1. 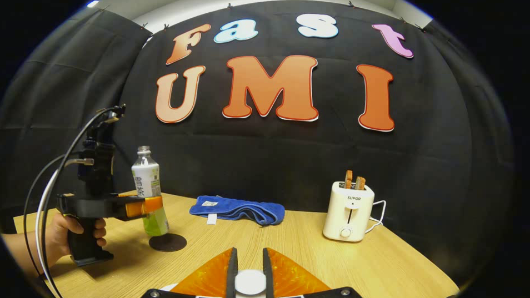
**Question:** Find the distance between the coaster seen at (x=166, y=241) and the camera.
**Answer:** Looks like 341 millimetres.

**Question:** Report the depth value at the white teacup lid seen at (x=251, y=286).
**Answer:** 80 millimetres from the camera.

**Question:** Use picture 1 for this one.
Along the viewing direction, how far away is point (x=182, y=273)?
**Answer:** Estimated at 227 millimetres.

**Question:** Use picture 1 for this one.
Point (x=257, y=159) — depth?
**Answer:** I'd estimate 693 millimetres.

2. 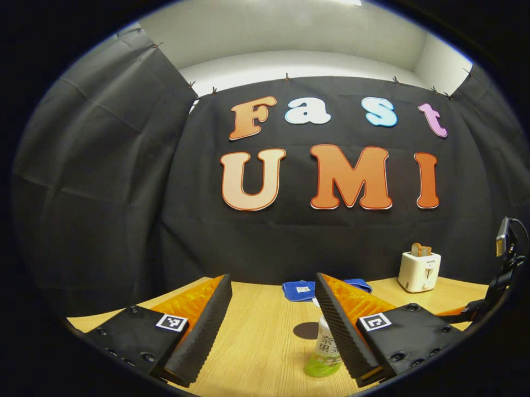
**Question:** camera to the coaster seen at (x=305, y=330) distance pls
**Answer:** Approximately 322 millimetres.

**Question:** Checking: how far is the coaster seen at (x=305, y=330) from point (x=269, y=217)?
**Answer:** It's about 513 millimetres.

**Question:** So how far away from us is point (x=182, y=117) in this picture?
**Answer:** 976 millimetres, roughly.

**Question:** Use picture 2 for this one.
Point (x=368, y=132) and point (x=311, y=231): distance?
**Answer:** Best guess: 616 millimetres.

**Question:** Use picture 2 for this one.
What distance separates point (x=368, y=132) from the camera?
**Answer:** The camera is 708 millimetres from point (x=368, y=132).

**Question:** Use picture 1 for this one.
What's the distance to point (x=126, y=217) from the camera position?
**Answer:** 201 millimetres.

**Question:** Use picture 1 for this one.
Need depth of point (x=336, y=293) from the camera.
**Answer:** 57 millimetres from the camera.

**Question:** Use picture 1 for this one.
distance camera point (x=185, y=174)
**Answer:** Close to 757 millimetres.

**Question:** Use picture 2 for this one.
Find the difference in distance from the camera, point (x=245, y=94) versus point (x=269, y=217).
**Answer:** Roughly 192 millimetres.

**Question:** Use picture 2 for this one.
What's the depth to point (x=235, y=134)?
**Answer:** I'd say 868 millimetres.

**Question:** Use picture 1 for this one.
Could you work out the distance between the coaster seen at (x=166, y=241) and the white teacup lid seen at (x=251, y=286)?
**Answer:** ~390 millimetres

